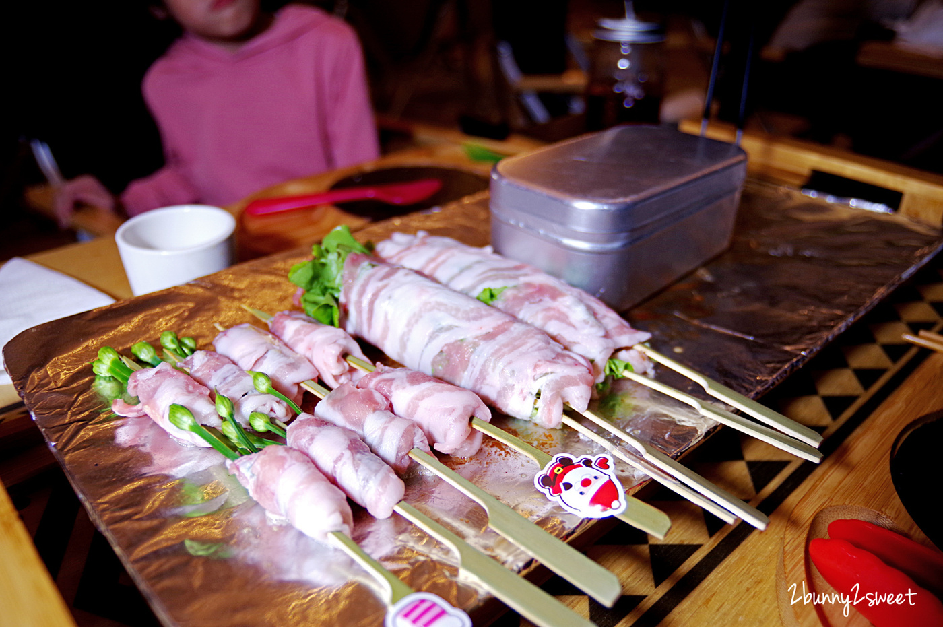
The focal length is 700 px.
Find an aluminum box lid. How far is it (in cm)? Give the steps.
Pixel: (615, 179)
Opposite edges: (490, 194), (745, 162)
Size in pixels = sqrt((745 - 490)**2 + (194 - 162)**2) = 257 px
Actual size ~ 13.7 cm
Distance = focal length * actual size / size in pixels = 700 * 13.7 / 257 = 37.3 cm
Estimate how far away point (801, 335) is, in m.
0.36
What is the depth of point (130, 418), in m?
0.30
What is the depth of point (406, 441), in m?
0.27
